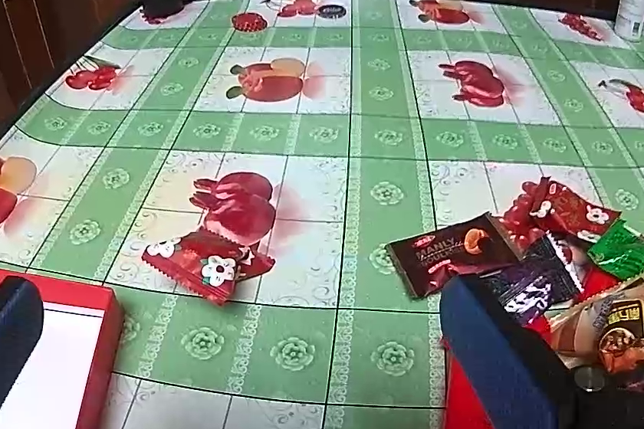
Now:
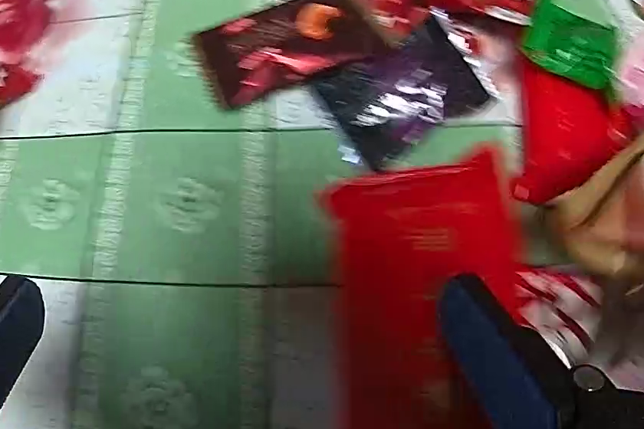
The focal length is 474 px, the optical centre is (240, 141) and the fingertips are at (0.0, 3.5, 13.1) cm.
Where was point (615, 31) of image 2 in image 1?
out of view
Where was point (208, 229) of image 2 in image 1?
[409, 374]
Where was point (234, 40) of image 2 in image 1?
[419, 251]
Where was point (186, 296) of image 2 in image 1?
[395, 414]
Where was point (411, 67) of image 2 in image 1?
[531, 274]
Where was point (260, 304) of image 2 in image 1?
[442, 418]
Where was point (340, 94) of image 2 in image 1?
[487, 291]
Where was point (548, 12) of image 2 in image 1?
[616, 232]
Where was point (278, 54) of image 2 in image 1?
[448, 263]
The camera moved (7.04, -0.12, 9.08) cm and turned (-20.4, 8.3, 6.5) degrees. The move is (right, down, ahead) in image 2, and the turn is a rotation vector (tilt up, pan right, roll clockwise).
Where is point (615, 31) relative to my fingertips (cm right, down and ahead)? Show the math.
Match in image 1: out of view, so can't triangulate
Depth by eye ≈ 14.8 cm
Right of the camera ≈ 15.7 cm
Down from the camera ≈ -4.6 cm
From the fingertips = (right, down, depth) - fingertips = (15.7, -4.6, 14.8) - (0.0, 3.5, 13.1) = (15.7, -8.1, 1.7) cm
Between the fingers? no
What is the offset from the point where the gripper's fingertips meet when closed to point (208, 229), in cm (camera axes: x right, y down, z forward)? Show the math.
Match in image 1: (409, 374)
Lens distortion: too large to triangulate
Depth by eye ≈ 15.5 cm
Right of the camera = (x - centre x) * depth / focal length = (208 - 240) * 15.5 / 474 = -1.0 cm
Down from the camera = (y - centre y) * depth / focal length = (229 - 141) * 15.5 / 474 = 2.9 cm
From the fingertips = (right, down, depth) - fingertips = (-1.0, 2.9, 15.5) - (0.0, 3.5, 13.1) = (-1.0, -0.6, 2.4) cm
Between the fingers? no
